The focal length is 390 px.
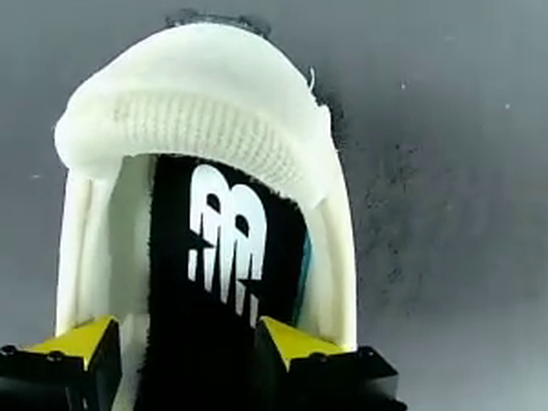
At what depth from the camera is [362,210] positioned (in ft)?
0.58

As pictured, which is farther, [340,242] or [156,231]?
[156,231]

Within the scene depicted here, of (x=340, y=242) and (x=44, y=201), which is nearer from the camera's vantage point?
(x=340, y=242)

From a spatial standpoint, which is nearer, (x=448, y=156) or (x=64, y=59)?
(x=64, y=59)

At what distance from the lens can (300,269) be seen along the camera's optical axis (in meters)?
0.12

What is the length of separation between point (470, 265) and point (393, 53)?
0.390ft

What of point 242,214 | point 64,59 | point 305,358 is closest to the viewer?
point 305,358

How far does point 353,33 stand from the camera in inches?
6.32

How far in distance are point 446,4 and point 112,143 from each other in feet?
0.57

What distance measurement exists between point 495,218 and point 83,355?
0.20m

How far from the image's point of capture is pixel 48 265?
6.53 inches

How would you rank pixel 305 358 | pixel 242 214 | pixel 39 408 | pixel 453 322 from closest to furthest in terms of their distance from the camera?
1. pixel 39 408
2. pixel 305 358
3. pixel 242 214
4. pixel 453 322

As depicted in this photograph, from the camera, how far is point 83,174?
0.290ft

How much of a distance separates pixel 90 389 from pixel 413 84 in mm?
175

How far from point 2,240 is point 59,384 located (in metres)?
0.14

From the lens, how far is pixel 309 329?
11.2 centimetres

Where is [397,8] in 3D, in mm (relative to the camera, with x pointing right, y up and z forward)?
(63, 91, 160)

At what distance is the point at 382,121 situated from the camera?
0.17m

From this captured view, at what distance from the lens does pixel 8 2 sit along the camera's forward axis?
135mm

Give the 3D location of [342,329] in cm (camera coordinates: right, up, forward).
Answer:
(2.1, -3.5, 10.5)

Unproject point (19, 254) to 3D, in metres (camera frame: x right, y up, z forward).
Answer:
(-0.127, -0.028, 0.163)

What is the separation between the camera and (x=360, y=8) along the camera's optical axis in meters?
0.16

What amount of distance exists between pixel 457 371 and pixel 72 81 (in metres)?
0.27
